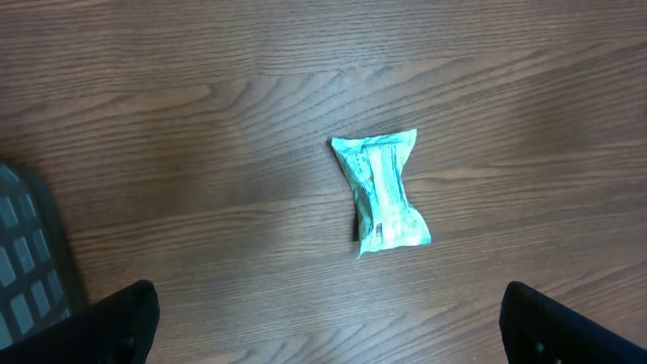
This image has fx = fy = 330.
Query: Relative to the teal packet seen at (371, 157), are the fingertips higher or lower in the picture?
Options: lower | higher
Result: lower
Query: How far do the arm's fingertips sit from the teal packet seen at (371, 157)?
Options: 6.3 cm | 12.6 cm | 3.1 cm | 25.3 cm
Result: 25.3 cm
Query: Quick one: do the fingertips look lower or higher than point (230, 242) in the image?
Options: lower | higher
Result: lower
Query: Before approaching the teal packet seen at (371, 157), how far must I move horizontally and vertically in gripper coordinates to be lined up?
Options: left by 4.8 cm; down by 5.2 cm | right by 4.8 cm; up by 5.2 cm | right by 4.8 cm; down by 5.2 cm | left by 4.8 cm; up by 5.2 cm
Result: right by 4.8 cm; down by 5.2 cm
